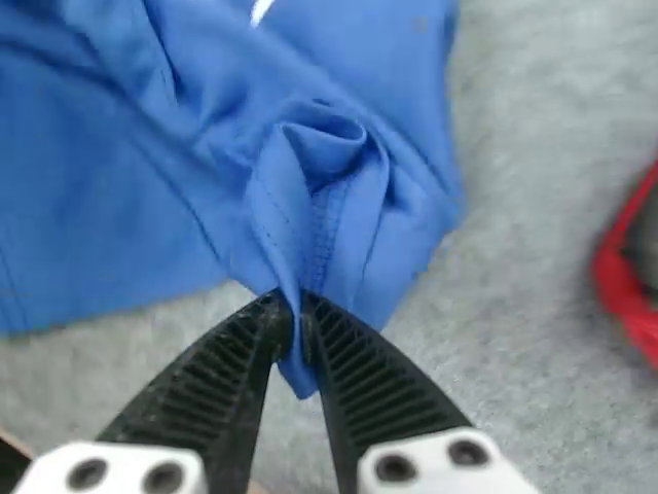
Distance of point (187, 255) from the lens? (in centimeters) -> 18.1 centimeters
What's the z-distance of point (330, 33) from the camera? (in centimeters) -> 16.3 centimeters
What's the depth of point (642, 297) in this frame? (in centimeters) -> 17.5 centimeters
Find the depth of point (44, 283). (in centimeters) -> 18.6 centimeters
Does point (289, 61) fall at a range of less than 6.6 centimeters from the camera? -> No
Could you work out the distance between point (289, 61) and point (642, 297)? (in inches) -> 6.1 inches
